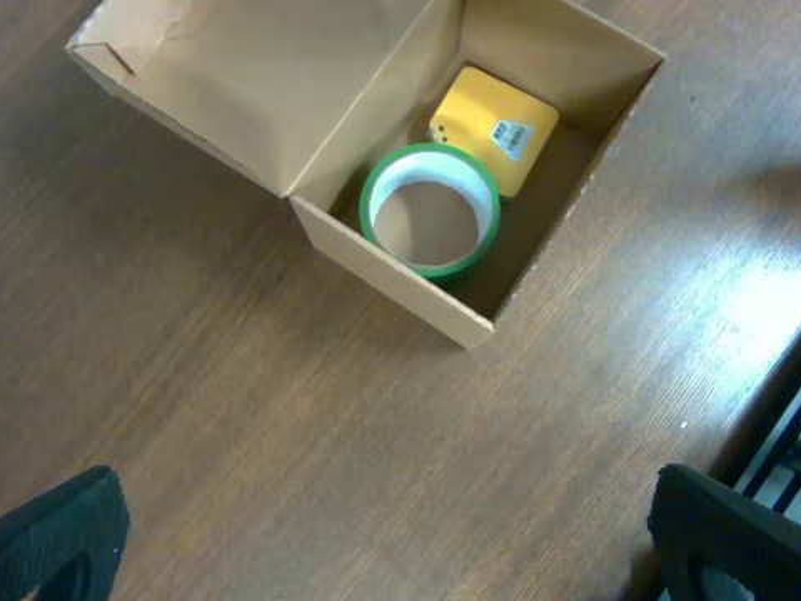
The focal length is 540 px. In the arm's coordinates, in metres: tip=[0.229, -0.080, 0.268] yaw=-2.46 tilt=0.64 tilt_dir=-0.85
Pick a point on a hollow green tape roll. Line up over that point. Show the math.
Hollow green tape roll: pixel (433, 164)
Spot straight below the gripper: (404, 426)
Gap right in the picture ≈ 0.018 m
Gap up in the picture ≈ 0.178 m
Picture right, in the arm's axes = (cos(yaw), sin(yaw)) = (cos(-2.46), sin(-2.46)) = (-0.777, -0.630)
Picture up, in the arm's axes = (-sin(yaw), cos(yaw)) = (0.630, -0.777)
Move = gap right · picture right + gap up · picture up = 0.018 · (-0.777, -0.630) + 0.178 · (0.630, -0.777) = (0.098, -0.150) m
New position = tip + move = (0.229, -0.080) + (0.098, -0.150) = (0.327, -0.230) m
Length of the move = √(0.098² + (-0.150)²) = 0.179 m
Lined up before the move (within 0.02 m)? 0.179 ≥ 0.02, so no
